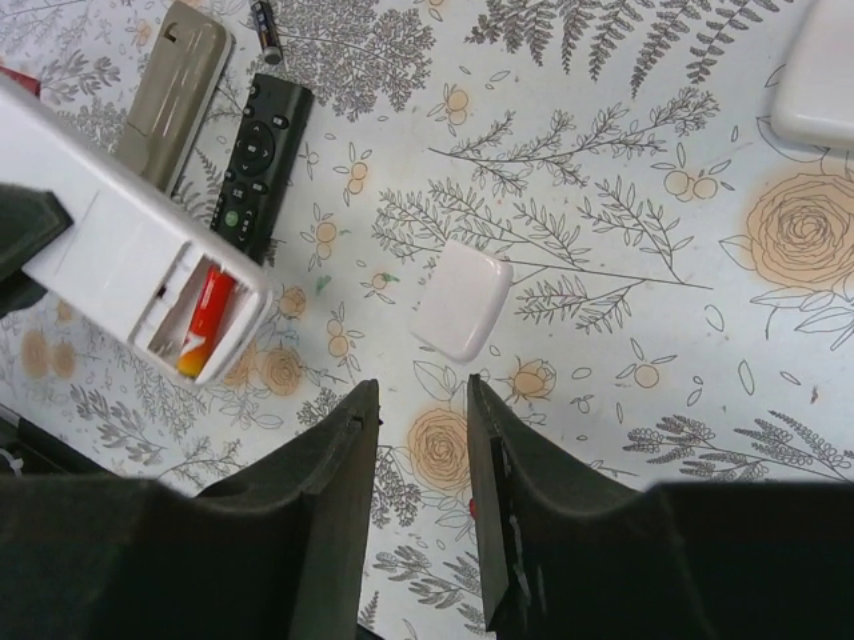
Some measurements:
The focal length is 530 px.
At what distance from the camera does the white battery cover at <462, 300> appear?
around 0.238 m
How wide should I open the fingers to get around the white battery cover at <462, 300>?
around 0.038 m
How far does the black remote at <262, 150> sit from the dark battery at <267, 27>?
around 0.071 m
